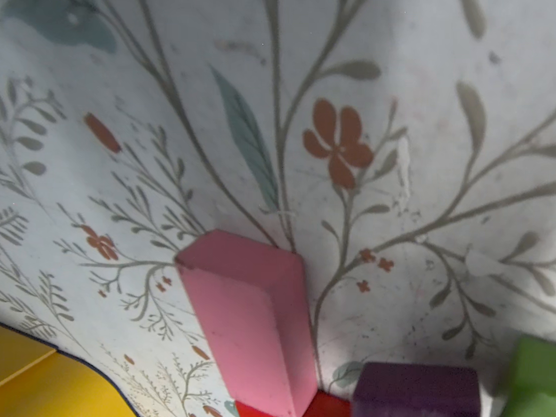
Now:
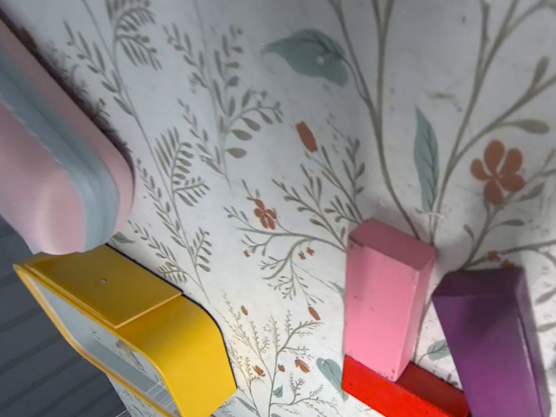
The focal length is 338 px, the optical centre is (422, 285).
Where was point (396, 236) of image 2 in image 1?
[246, 248]
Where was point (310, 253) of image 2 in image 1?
[167, 282]
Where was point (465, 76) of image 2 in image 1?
[253, 9]
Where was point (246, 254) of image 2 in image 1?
[103, 294]
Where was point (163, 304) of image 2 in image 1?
[29, 367]
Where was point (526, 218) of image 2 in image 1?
[389, 200]
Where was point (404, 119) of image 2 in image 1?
[204, 87]
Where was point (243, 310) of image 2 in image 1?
[128, 359]
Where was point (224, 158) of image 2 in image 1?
[25, 178]
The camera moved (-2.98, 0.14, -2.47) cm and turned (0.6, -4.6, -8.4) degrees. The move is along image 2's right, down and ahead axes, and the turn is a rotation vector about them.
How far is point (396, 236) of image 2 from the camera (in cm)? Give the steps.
Match in image 1: (246, 248)
Lens distortion: small
With the camera's turn undone = (246, 248) rotated by (-0.6, 4.6, 8.4) degrees = (286, 230)
Disparity in x = 286 - 396 = -110 px
Pixels from centre = 286 - 422 = -136 px
Depth = (focal length * move right - pixels from centre * move ahead) / disparity = (338 * (-2.98) - (-136) * (-2.47)) / (-110) = (-1007.24 - 335.92) / (-110) = -1343.16 / (-110) = 12.2 cm
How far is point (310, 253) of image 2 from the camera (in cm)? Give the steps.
Match in image 1: (167, 282)
Lens distortion: small
With the camera's turn undone = (167, 282) rotated by (-0.6, 4.6, 8.4) degrees = (210, 252)
Disparity in x = 210 - 310 = -100 px
Pixels from centre = 210 - 422 = -212 px
Depth = (focal length * move right - pixels from centre * move ahead) / disparity = (338 * (-2.98) - (-212) * (-2.47)) / (-100) = (-1007.24 - 523.64) / (-100) = -1530.88 / (-100) = 15.3 cm
